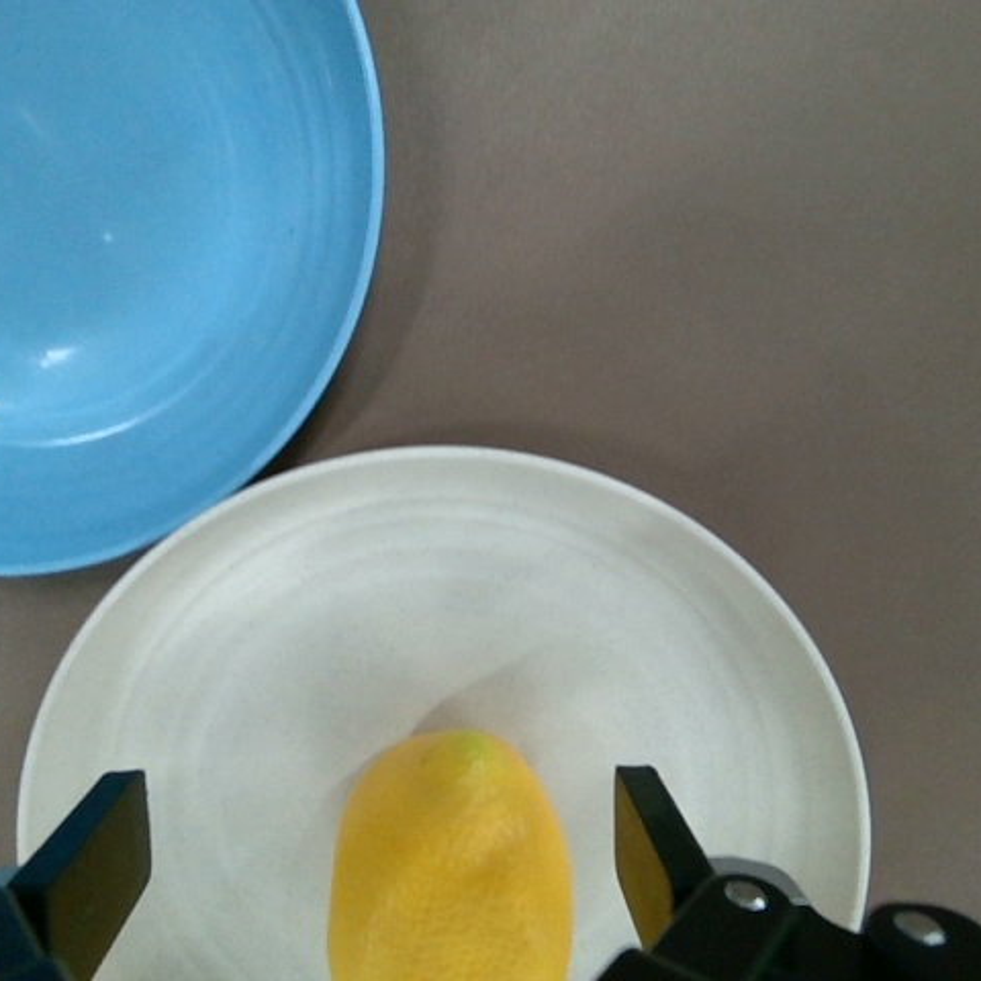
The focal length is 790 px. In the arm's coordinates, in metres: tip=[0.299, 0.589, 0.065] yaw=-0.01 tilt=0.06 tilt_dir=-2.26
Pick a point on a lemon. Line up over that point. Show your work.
Lemon: at (450, 861)
Where the gripper would land: (401, 675)
Error right in the image: about 0.014 m
Error up in the image: about -0.025 m
Image right, in the arm's axes = (cos(yaw), sin(yaw)) = (cos(-0.01), sin(-0.01)) = (1.000, -0.010)
Image up, in the arm's axes = (-sin(yaw), cos(yaw)) = (0.010, 1.000)
Move = error right * image right + error up * image up = 0.014 * (1.000, -0.010) + (-0.025) * (0.010, 1.000) = (0.014, -0.025) m
Target = tip + move = (0.299, 0.589) + (0.014, -0.025) = (0.313, 0.564) m
Distance to move = sqrt(0.014^2 + (-0.025)^2) = 0.029 m
Already lined up (within 0.02 m)? 0.029 >= 0.02, so no
